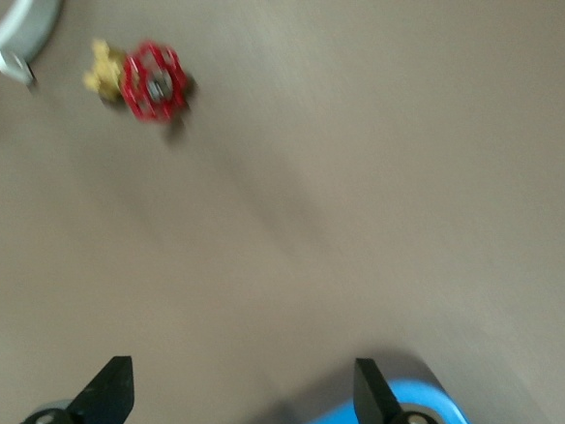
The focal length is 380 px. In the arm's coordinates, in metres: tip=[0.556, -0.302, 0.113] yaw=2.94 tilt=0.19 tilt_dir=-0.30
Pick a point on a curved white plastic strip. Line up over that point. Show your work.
Curved white plastic strip: pixel (19, 36)
Going straight down, the gripper lands at: (283, 308)
Offset right in the image ≈ -0.200 m
Offset up in the image ≈ 0.211 m
Image right, in the arm's axes = (cos(yaw), sin(yaw)) = (cos(2.94), sin(2.94)) = (-0.980, 0.200)
Image up, in the arm's axes = (-sin(yaw), cos(yaw)) = (-0.200, -0.980)
Move = offset right × image right + offset up × image up = -0.200 × (-0.980, 0.200) + 0.211 × (-0.200, -0.980) = (0.154, -0.247) m
Goal = tip + move = (0.556, -0.302) + (0.154, -0.247) = (0.710, -0.549) m
Distance to move = √(0.154² + (-0.247)²) = 0.291 m
Lined up before the move (within 0.02 m)? 0.291 ≥ 0.02, so no
